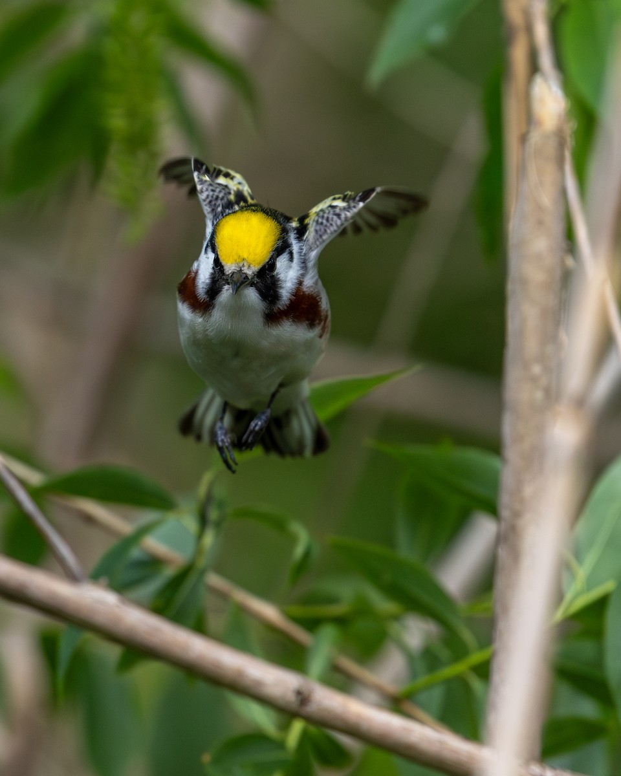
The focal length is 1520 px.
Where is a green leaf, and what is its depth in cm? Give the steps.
Pixel: (403, 582)
Opposite edges: (334, 537), (471, 637)
Apparent size = √((471 − 334)² + (637 − 537)²) = 170 px
Physical size ≈ 5.6 cm
Depth = focal length × physical size ÷ apparent size = 1520 × 5.6 ÷ 170 = 50.1 cm
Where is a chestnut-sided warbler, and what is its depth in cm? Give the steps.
Pixel: (263, 309)
Opposite edges: (233, 469), (277, 211)
Apparent size = √((277 − 233)² + (469 − 211)²) = 262 px
Physical size ≈ 7.3 cm
Depth = focal length × physical size ÷ apparent size = 1520 × 7.3 ÷ 262 = 42.4 cm
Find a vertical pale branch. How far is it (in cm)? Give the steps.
Pixel: (529, 388)
Opposite edges: (511, 756), (548, 85)
Apparent size = √((548 − 511)² + (756 − 85)²) = 672 px
Physical size ≈ 19.1 cm
Depth = focal length × physical size ÷ apparent size = 1520 × 19.1 ÷ 672 = 43.2 cm
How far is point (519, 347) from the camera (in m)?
0.432
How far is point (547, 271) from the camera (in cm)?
43.0
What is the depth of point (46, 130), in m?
0.637
